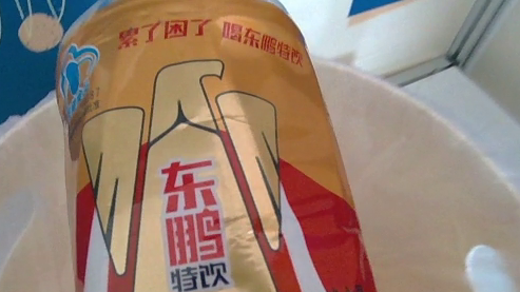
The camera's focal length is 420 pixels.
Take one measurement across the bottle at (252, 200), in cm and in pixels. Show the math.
True size ≈ 4.3 cm
Edges: (74, 208), (351, 196)
Size in the image = sqrt((351 - 74)^2 + (208 - 196)^2) = 277 px
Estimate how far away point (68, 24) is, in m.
0.358
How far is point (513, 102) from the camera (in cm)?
66.5
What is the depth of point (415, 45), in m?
0.644
